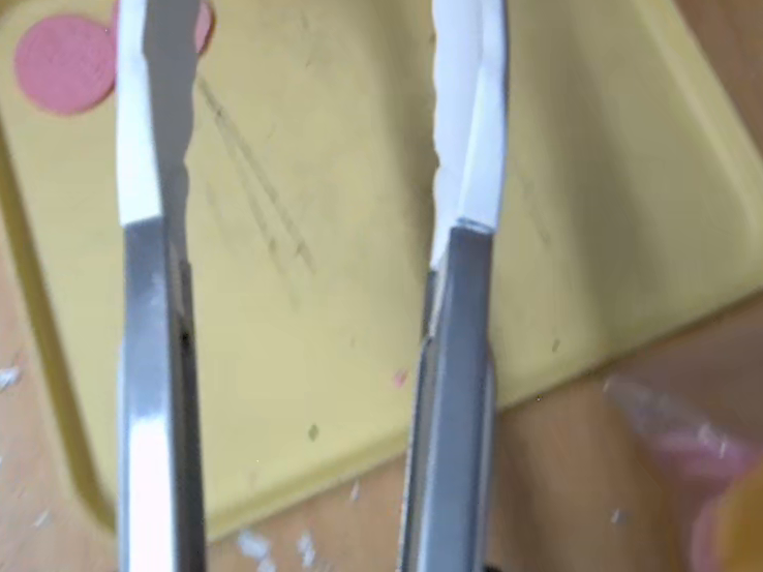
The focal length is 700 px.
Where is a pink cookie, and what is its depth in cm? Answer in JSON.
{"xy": [67, 65], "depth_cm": 29.0}
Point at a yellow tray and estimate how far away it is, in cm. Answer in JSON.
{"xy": [646, 220], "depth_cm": 30.0}
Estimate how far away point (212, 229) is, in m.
0.279
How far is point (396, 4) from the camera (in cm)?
31.9
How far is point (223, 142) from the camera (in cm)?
29.0
